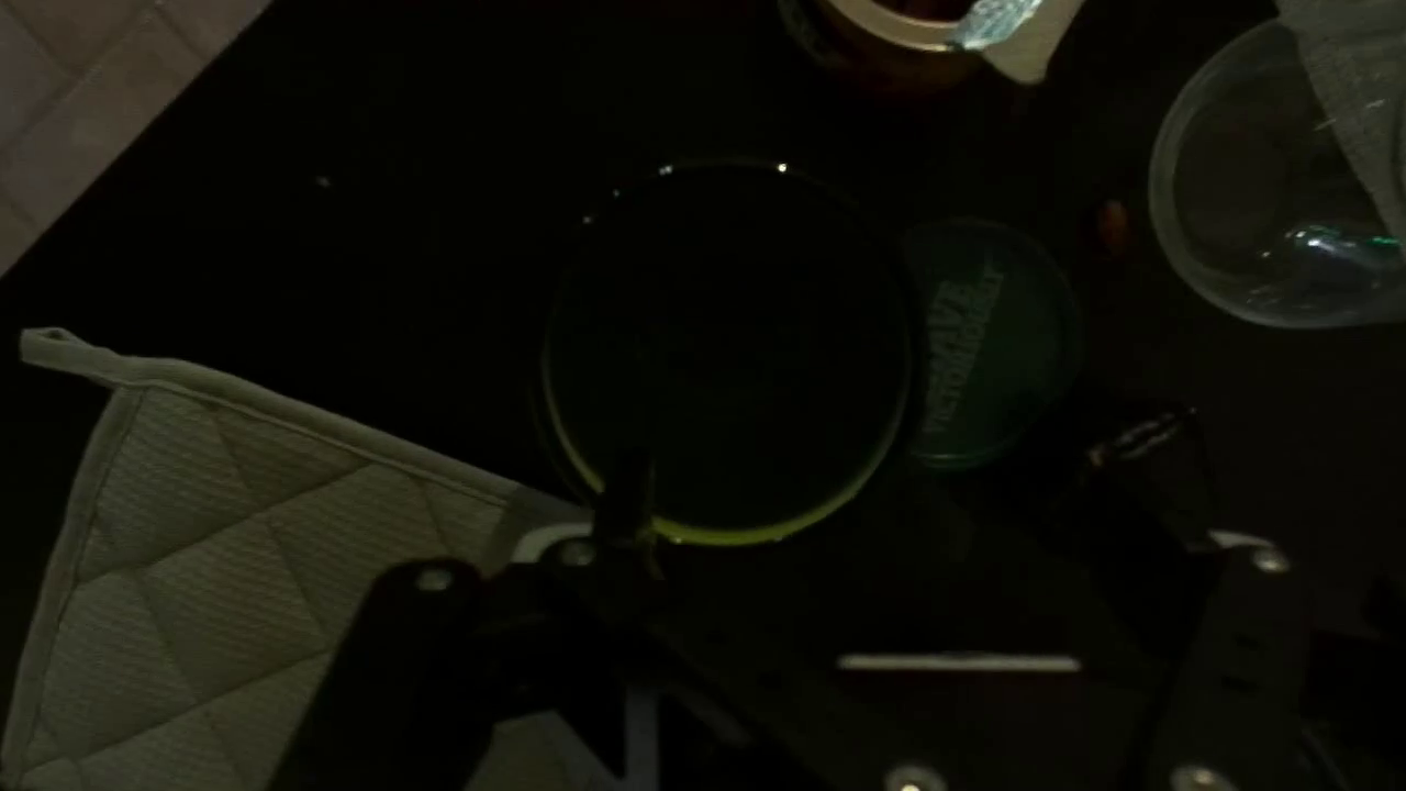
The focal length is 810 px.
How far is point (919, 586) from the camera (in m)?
0.293
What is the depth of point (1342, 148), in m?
0.263
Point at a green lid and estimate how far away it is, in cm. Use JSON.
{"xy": [997, 298], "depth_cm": 27.8}
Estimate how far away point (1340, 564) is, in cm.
29.1
